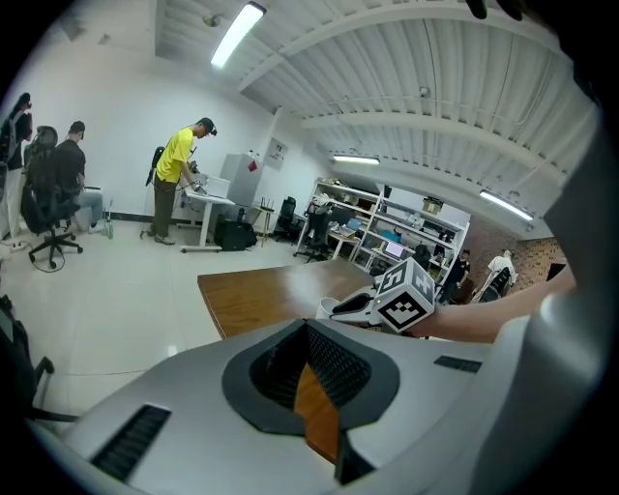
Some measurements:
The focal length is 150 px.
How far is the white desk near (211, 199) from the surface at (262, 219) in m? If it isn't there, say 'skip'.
about 1.58 m

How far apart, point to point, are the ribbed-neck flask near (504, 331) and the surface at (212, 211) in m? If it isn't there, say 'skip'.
skip

